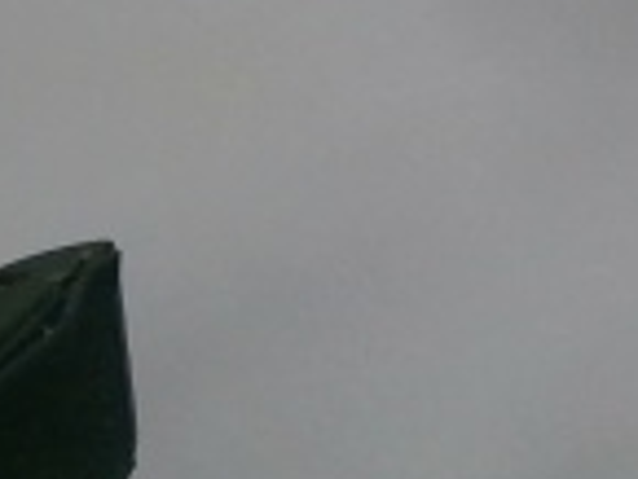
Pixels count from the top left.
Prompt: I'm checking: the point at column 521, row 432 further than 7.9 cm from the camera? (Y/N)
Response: Y

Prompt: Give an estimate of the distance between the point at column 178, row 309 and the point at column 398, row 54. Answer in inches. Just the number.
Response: 3.8

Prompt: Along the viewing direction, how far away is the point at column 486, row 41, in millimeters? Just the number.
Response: 249

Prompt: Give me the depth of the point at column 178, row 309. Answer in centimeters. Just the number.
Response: 18.6

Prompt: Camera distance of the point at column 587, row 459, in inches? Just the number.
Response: 6.3

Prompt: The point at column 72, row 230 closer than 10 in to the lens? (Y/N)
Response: Y

